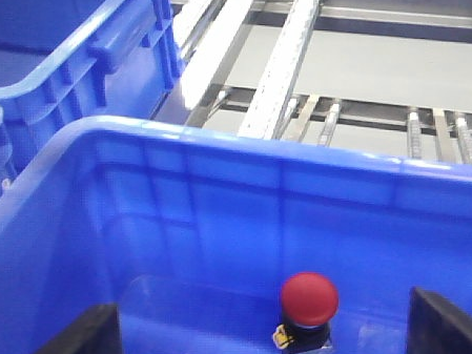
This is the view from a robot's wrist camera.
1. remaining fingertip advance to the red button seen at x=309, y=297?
approx. 188 millimeters
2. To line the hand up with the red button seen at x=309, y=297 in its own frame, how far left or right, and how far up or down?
34 millimeters to the right and 107 millimeters down
